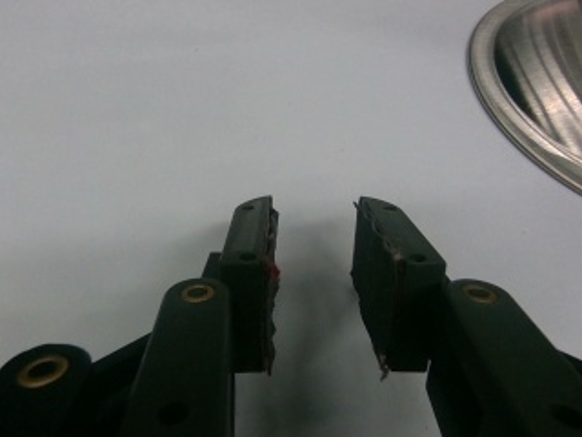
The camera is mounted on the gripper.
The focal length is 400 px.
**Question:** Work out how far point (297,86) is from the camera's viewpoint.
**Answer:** 15.6cm

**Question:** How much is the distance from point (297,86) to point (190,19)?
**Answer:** 6.5cm

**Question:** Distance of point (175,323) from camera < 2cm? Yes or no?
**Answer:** no

